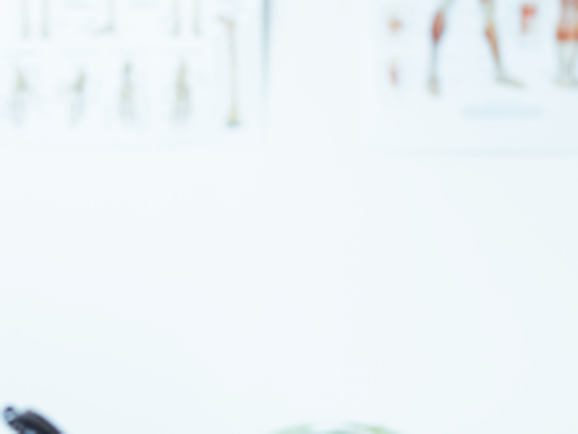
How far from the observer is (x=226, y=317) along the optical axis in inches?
84.0

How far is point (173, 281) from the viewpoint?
85.1 inches

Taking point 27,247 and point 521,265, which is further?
point 27,247

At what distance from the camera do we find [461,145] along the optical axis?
6.37 feet

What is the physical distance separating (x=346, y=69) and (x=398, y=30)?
105 mm

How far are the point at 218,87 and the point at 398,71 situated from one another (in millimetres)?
303

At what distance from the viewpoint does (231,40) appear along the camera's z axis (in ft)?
6.83

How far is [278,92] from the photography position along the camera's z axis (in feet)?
6.76

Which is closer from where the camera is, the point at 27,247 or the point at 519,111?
the point at 519,111

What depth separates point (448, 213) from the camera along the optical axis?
196 centimetres

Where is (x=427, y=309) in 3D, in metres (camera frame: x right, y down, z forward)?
(0.22, 0.15, 1.99)

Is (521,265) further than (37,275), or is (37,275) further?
(37,275)

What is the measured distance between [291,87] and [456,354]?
1.63ft

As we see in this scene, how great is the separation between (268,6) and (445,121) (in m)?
0.35

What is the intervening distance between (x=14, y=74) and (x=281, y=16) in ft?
1.57

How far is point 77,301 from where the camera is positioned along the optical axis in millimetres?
2234

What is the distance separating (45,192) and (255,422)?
0.52 meters

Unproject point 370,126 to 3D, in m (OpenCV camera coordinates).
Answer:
(0.13, -0.14, 2.00)

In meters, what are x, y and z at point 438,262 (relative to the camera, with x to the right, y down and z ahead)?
(0.23, 0.07, 1.97)

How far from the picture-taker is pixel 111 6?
2.17 metres

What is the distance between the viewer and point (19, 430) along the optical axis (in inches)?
23.4
